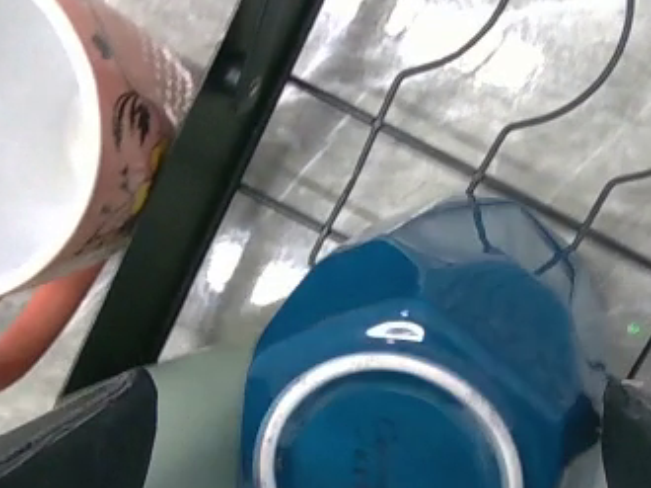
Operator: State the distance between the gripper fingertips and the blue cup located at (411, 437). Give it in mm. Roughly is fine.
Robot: about 14 mm
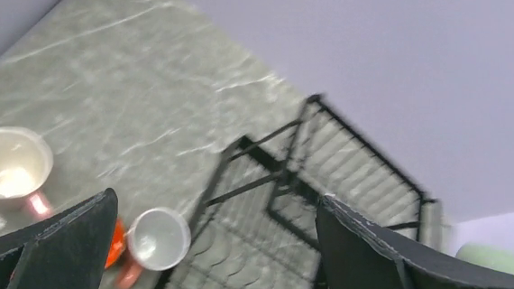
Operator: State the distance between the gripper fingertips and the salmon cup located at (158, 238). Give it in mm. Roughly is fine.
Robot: about 394 mm
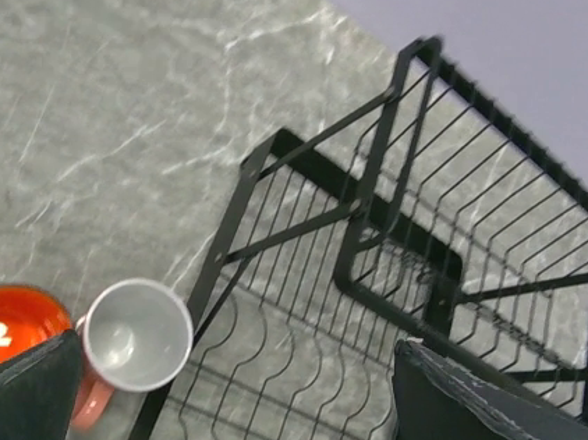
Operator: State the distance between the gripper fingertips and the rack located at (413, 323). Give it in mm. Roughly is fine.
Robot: about 215 mm
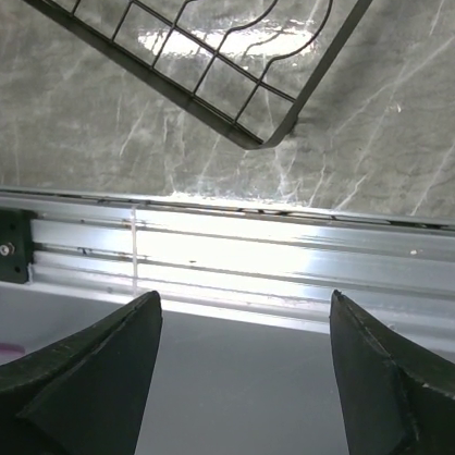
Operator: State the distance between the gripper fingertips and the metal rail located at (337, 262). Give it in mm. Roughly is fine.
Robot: about 190 mm
